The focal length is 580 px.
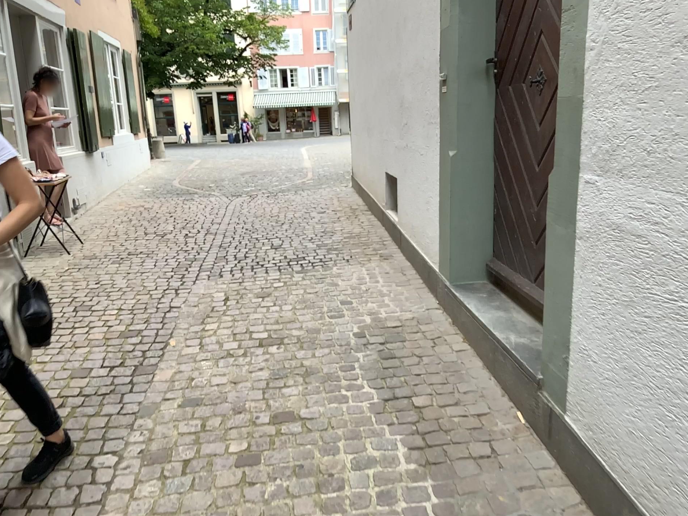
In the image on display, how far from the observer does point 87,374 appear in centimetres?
304

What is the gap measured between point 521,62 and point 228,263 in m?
2.90

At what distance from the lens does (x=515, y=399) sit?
2.50m

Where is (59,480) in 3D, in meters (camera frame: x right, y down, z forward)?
(-1.09, 0.85, 2.21)

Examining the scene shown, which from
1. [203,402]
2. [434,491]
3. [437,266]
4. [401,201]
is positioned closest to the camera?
[434,491]

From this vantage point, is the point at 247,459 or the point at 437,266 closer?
the point at 247,459

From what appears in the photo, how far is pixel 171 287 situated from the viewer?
14.2 ft

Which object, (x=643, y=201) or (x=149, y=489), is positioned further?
(x=149, y=489)

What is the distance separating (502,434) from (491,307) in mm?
864

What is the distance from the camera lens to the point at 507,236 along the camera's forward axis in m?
3.26

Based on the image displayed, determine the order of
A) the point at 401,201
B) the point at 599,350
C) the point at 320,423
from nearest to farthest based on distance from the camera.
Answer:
the point at 599,350 → the point at 320,423 → the point at 401,201

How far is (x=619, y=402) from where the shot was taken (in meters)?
1.72

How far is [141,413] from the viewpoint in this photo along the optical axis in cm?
265

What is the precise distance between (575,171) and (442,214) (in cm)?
159

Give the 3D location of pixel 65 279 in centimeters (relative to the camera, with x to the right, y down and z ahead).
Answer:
(-224, 18, 463)

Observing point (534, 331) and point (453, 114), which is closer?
point (534, 331)

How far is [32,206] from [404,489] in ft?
5.16

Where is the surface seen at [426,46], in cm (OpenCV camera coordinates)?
(53, -136, 373)

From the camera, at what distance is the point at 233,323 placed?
359cm

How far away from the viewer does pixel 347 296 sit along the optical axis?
395cm

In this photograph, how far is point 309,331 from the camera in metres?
3.41

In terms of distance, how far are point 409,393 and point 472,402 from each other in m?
0.28

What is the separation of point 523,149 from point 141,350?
2.36 m
